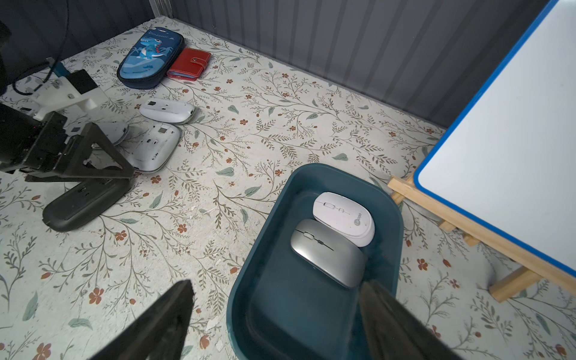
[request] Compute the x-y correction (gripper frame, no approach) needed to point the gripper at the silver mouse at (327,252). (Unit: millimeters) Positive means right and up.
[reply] [65, -123]
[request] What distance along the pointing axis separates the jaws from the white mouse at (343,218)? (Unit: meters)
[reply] 0.18
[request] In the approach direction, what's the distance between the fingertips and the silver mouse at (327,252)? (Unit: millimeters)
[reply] 143
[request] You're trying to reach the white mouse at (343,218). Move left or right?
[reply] right
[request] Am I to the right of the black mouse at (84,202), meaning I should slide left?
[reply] Yes
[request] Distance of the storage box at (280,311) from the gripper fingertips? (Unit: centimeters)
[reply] 20
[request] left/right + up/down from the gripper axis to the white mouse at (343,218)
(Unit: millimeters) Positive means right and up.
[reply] [93, -98]
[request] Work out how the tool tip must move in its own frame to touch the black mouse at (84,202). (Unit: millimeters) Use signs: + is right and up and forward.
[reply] [-296, -81, 190]
